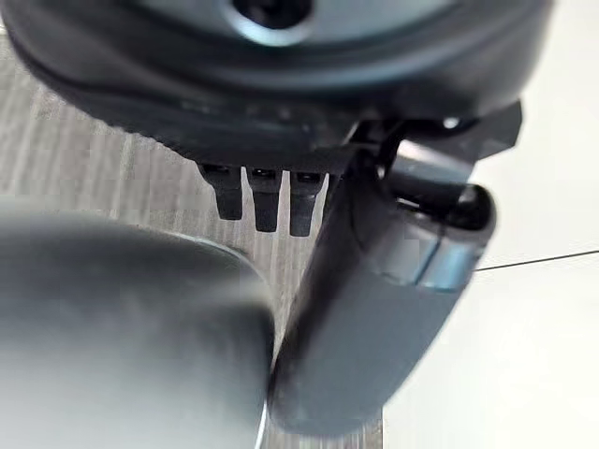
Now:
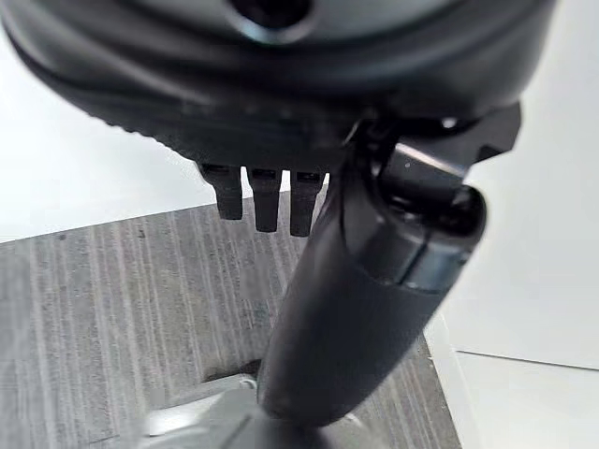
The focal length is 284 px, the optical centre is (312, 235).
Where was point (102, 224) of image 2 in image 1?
hidden
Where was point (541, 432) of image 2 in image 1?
[476, 338]
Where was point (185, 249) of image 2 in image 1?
hidden
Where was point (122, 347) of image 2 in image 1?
[132, 175]
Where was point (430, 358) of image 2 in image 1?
hidden
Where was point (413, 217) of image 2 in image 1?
on the gripper
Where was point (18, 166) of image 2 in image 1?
out of view
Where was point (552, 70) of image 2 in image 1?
[580, 25]
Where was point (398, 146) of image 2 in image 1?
on the gripper
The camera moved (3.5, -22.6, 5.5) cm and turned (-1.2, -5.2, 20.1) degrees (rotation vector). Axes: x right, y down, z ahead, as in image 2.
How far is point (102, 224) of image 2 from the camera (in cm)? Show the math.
In image 1: hidden, so can't triangulate
Depth by eye ≈ 59.2 cm
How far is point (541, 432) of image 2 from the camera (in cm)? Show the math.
In image 1: (476, 338)
Lens distortion: small
With the camera's turn undone = (476, 338) rotated by (1.2, 5.2, -20.1) degrees = (538, 267)
Disparity in y = 267 - 432 = -165 px
Pixels from centre = 267 - 235 = 32 px
Depth = (focal length · move down - pixels from centre · move ahead) / disparity = (284 · (-22.6) - 32 · 5.5) / (-165) = (-6418.4 - 176) / (-165) = -6594.4 / (-165) = 40.0 cm
